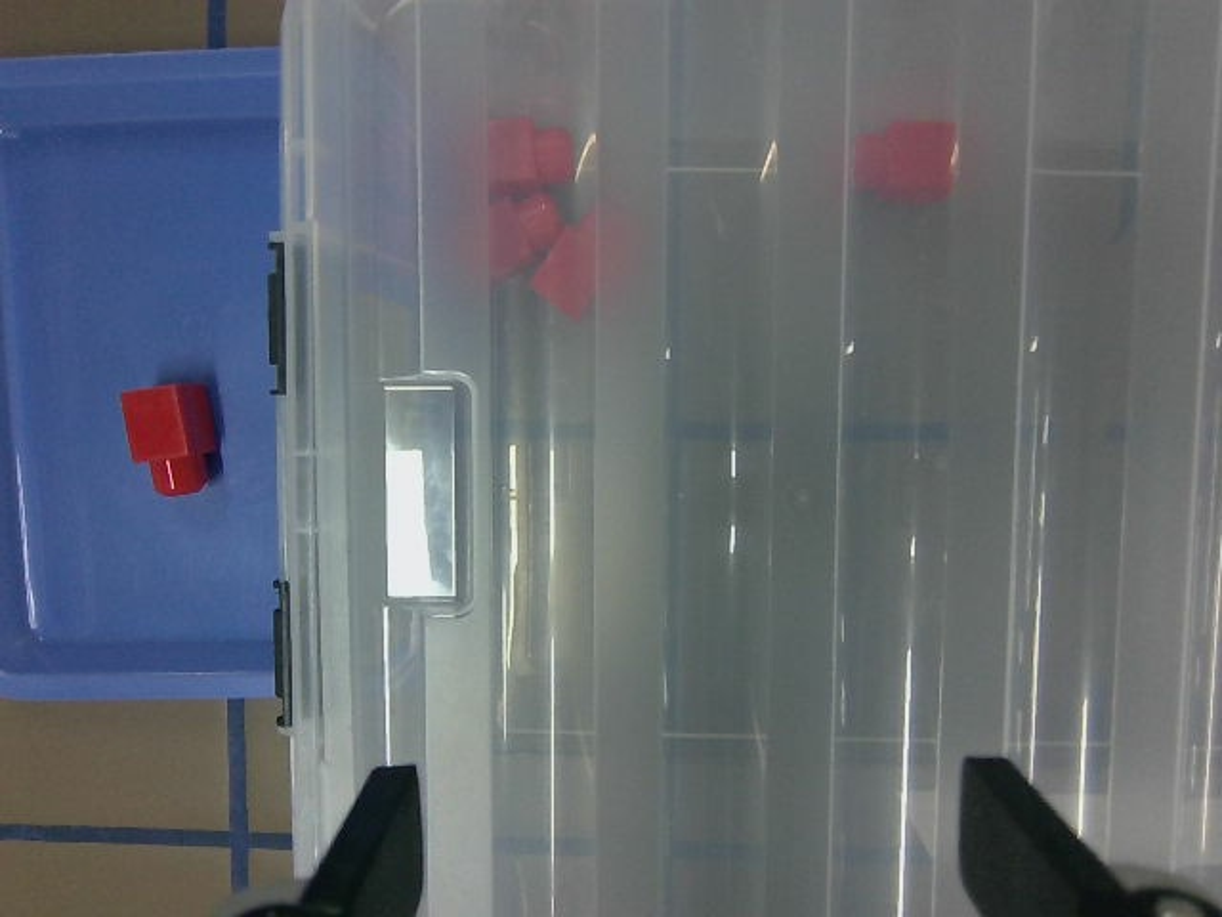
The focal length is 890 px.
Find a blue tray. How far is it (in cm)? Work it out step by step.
Position in the image: (138, 157)
Opposite edges: (139, 56), (139, 696)
Size in the image = 696 − 56 = 640 px
Physical size ≈ 33.2 cm
Distance from the camera = focal length × physical size / size in the image = 890 × 33.2 / 640 = 46.2 cm
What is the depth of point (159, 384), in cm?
47.9
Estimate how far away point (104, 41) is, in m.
0.46
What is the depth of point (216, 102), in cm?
45.4
